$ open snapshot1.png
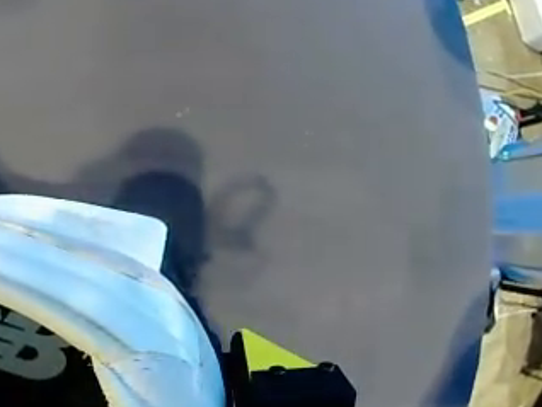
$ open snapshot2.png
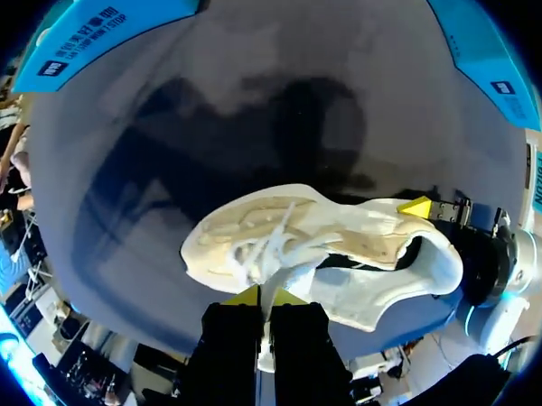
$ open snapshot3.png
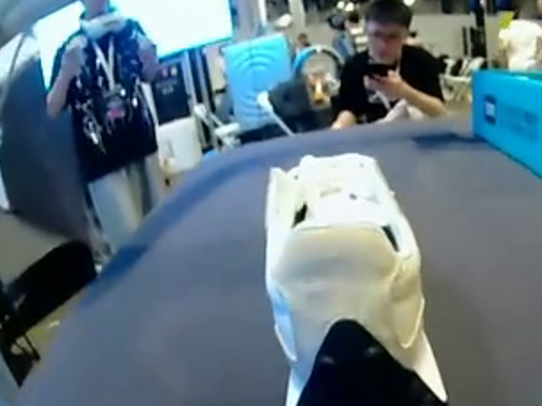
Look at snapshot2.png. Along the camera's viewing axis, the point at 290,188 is nineteen centimetres out.
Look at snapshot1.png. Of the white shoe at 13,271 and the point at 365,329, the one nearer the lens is the white shoe at 13,271.
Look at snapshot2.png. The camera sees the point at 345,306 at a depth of sixteen centimetres.
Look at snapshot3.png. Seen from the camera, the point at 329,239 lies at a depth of fifteen centimetres.
